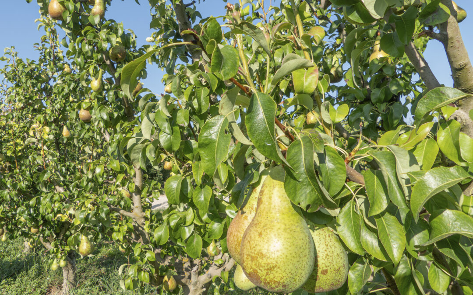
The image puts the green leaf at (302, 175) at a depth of 13 in.
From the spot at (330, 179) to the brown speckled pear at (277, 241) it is 3 in.
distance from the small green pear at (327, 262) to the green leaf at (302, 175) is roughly 4 in
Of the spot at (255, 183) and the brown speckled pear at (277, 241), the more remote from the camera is the spot at (255, 183).
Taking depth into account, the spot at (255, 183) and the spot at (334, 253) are 5 in apart.
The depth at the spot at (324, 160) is 14 in.
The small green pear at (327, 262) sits 15 in from the camera.
